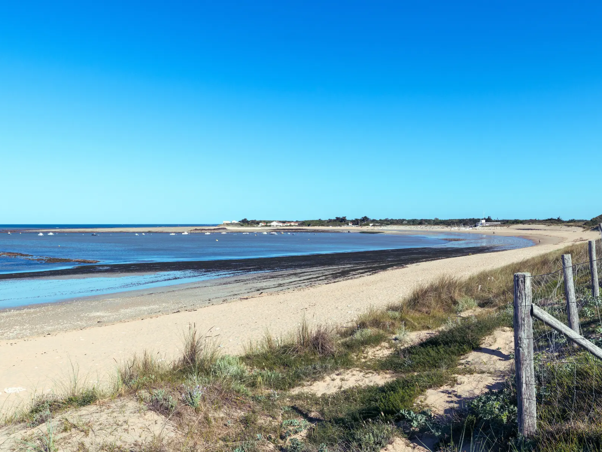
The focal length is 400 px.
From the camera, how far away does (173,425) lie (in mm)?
4904

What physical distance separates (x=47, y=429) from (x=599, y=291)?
39.0 feet

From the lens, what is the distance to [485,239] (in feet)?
200

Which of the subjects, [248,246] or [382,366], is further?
[248,246]

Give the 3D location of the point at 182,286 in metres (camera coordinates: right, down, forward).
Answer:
(-6.66, 3.39, 22.38)

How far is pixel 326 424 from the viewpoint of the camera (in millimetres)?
5301

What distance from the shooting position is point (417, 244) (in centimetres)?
5320

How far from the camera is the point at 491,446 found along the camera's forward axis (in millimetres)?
4232

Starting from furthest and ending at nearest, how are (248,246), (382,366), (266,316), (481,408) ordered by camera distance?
(248,246), (266,316), (382,366), (481,408)

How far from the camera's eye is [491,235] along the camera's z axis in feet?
235

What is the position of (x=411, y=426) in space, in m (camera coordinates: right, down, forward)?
(1.39, 2.52, 4.95)

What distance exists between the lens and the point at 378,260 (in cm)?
3316

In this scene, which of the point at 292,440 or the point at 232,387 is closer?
the point at 292,440

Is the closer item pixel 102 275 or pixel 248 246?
pixel 102 275

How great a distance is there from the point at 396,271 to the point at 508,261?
7.82m

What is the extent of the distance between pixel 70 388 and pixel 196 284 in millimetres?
16882

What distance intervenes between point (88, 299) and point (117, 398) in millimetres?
15523

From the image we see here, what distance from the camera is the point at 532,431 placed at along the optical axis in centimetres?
404

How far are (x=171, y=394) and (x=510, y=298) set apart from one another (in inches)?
408

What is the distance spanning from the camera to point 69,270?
2993 centimetres

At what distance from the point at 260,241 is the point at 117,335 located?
181ft

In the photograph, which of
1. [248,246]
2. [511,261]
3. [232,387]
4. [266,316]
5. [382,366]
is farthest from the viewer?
[248,246]

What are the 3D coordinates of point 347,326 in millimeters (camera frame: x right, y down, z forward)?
(1342, 2894, 11364)
